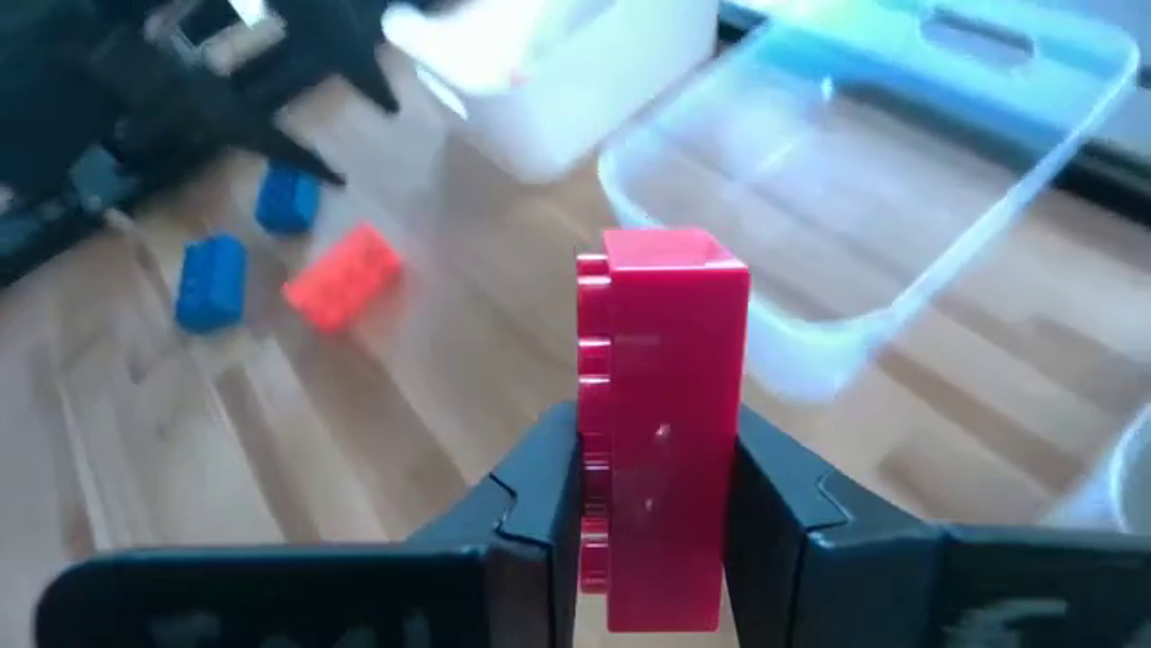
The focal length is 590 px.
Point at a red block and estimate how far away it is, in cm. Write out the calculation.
Location: (664, 423)
Endpoints: (578, 432), (736, 432)
Size in the image = 736 - 578 = 158 px
True size: about 2.4 cm
Depth = focal length * true size / size in the image = 590 * 2.4 / 158 = 9.0 cm
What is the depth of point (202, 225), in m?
0.43
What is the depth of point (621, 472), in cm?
8.8
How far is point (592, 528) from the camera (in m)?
0.09
